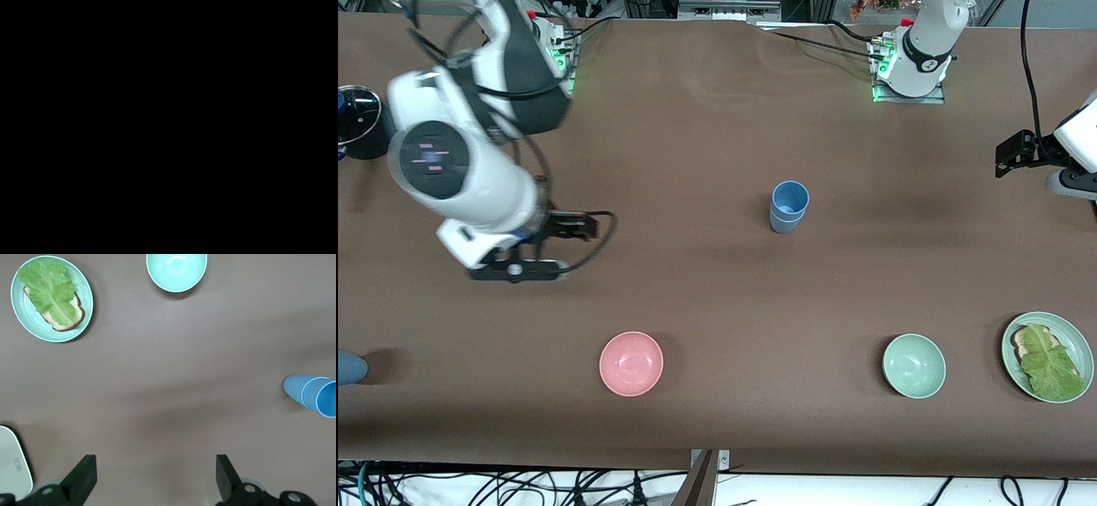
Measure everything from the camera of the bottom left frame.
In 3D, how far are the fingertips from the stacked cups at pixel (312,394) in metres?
0.405
